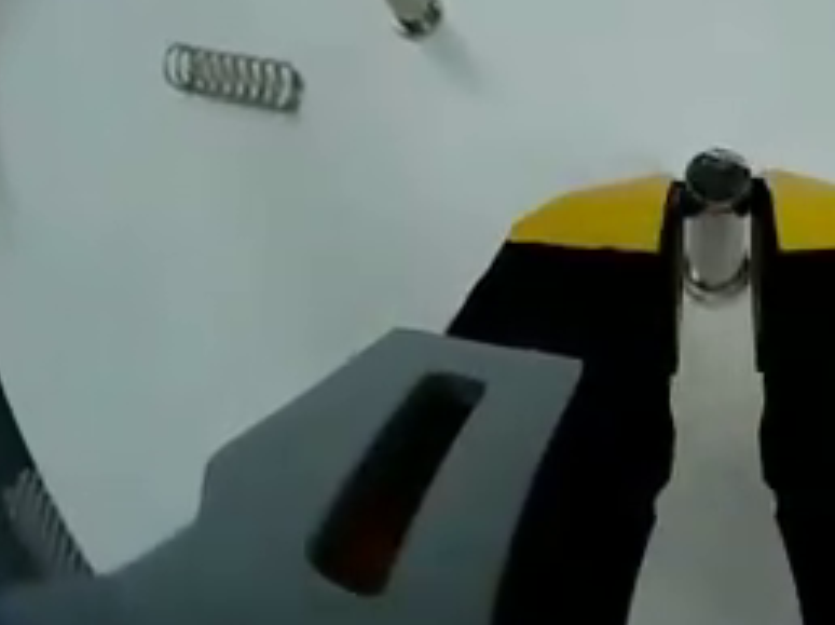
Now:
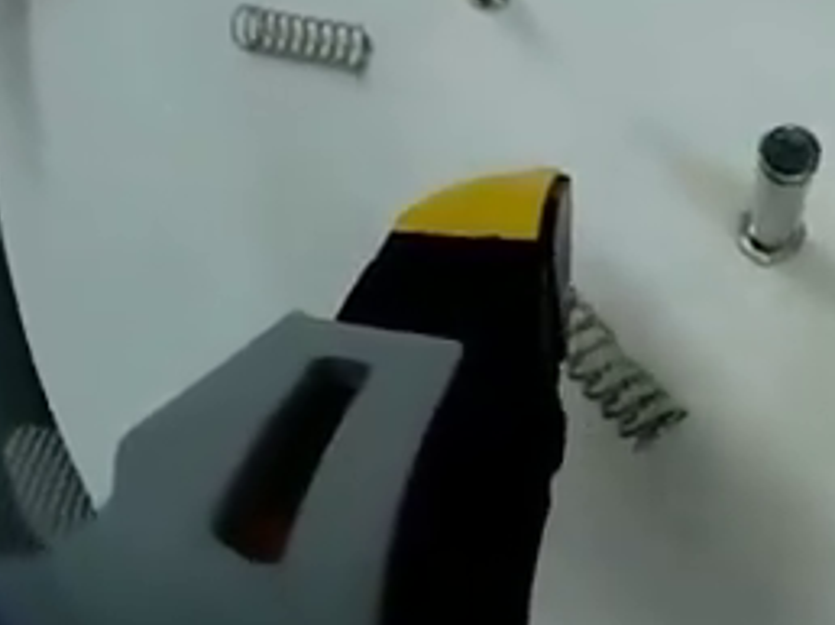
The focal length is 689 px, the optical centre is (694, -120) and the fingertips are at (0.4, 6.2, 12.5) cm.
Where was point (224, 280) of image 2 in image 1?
[178, 324]
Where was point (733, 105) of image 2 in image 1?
[670, 126]
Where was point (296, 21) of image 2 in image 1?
[226, 58]
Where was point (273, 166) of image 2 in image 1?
[214, 209]
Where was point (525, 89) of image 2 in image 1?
[458, 119]
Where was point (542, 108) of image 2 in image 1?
[476, 138]
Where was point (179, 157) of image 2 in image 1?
[126, 201]
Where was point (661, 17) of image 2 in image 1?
[595, 37]
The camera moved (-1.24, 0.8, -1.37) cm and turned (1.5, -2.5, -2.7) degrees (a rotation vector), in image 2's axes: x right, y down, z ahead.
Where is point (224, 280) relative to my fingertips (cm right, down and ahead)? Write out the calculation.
Same point in image 1: (178, 324)
Lens distortion: too large to triangulate
Depth by eye ≈ 13.6 cm
Right of the camera ≈ -13.3 cm
Down from the camera ≈ 11.3 cm
From the fingertips = (right, down, depth) − fingertips = (-13.3, 11.3, 13.6) − (0.4, 6.2, 12.5) = (-13.7, 5.1, 1.1) cm
Is that point where the fingertips would close? no
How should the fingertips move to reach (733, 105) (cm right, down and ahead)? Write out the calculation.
Same point in image 1: (670, 126)
Lens distortion: small
With the camera's turn undone = (670, 126) rotated by (-1.5, 2.5, 2.7) degrees = (688, 146)
Shift in x = 688 − 733 = -45 px
Pixels from centre = 688 − 694 = -6 px
Depth = (focal length × move right − pixels from centre × move ahead) / shift = (689 × (-1.24) − (-6) × (-1.37)) / (-45) = (-854.36 − 8.22) / (-45) = -862.58 / (-45) = 19.2 cm
Right of the camera ≈ 1.1 cm
Down from the camera ≈ 6.5 cm
From the fingertips = (right, down, depth) − fingertips = (1.1, 6.5, 19.2) − (0.4, 6.2, 12.5) = (0.7, 0.3, 6.7) cm
Is that point where the fingertips would close? no
